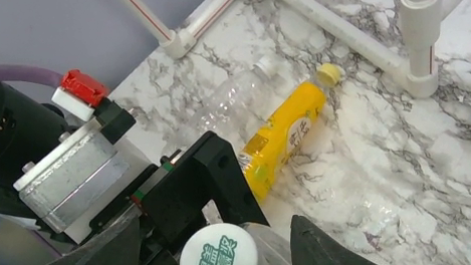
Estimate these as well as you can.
1. To make the yellow cap at (330, 74) bump the whitish cap at (219, 262) by a sideways shove, should the shove go leftward or rightward, as the camera sees it?
leftward
2. To pass between the whitish cap at (219, 262) and the yellow cap at (330, 74) without going around either, which side of the yellow cap at (330, 74) should the fingers skim past, left or right?
left
3. If pixels are streamed from the bottom row upward, does the whitish cap at (219, 262) arrive before the yellow cap at (330, 74)?
yes
4. Which of the yellow bottle at (286, 136) or the yellow cap at (330, 74) leaves more empty space between itself and the top of the image?
the yellow bottle
5. A scan reads the image's pixels row by row starting from the bottom. Which does it reach first, the yellow bottle at (286, 136) or the whitish cap at (219, 262)?
the whitish cap
